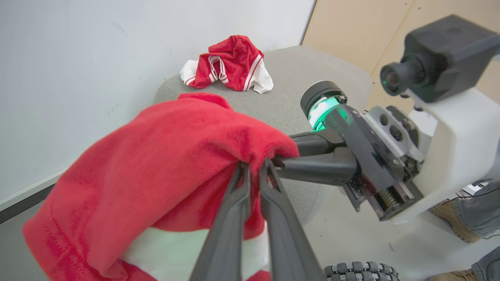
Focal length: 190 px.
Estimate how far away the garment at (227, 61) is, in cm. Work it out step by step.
Actual span ≈ 13.1 cm
Edges: (226, 86), (230, 36)
Apparent span = sqrt((230 - 226)^2 + (86 - 36)^2) = 50 px
Distance = focal length * actual span / apparent span = 190 * 13.1 / 50 = 49.8 cm
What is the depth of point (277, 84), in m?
0.586
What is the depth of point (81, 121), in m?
0.531
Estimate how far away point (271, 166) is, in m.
0.096
